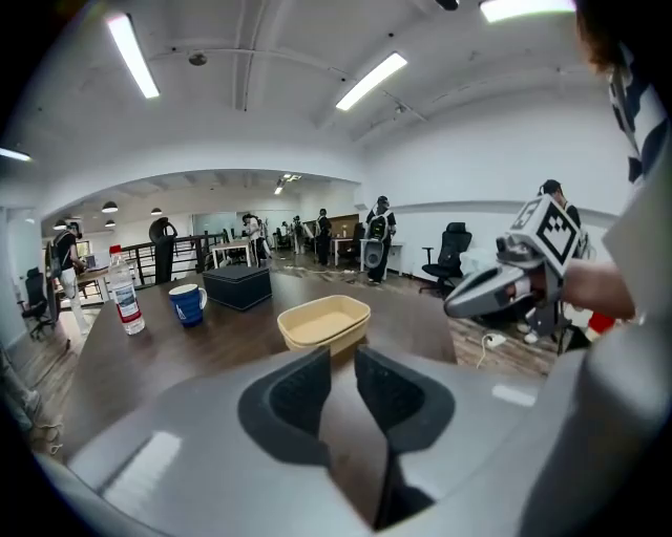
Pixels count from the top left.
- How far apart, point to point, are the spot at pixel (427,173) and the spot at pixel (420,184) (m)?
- approximately 0.240 m
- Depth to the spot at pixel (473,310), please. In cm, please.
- approximately 14.7 cm
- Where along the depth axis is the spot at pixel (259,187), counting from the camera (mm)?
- approximately 4626 mm
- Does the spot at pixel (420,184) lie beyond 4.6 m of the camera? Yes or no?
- no
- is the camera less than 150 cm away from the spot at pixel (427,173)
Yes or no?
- no
